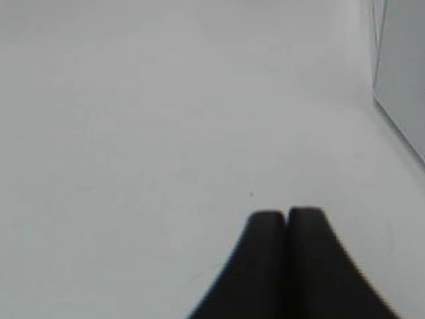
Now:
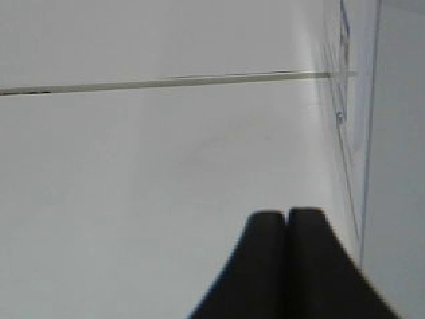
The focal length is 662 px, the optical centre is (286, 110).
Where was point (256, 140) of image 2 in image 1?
out of view
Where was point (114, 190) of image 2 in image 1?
[188, 4]
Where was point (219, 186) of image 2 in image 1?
[271, 7]
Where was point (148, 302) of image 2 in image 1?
[219, 89]
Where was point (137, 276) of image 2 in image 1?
[210, 71]
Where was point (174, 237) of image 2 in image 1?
[236, 44]
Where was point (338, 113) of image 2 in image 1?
out of view
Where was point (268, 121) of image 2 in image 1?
out of view
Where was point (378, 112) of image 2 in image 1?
out of view
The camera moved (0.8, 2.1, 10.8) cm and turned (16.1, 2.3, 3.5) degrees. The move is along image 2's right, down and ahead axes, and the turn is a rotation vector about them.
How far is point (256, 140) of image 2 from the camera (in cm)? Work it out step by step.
Same point in image 1: out of view, so can't triangulate
Depth ~ 45.0 cm
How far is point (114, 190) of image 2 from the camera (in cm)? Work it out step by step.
Same point in image 1: (188, 4)
Lens distortion: small
Without the rotation = (188, 4) rotated by (-16.1, -2.3, -3.5) degrees = (160, 198)
Disparity in x = 160 - 114 = 46 px
Pixels from centre = 160 - 286 = -126 px
Depth = (focal length * move right - pixels from centre * move ahead) / disparity = (662 * 0.8 - (-126) * 10.8) / 46 = (529.6 - (-1360.8)) / 46 = 1890.4 / 46 = 41.1 cm
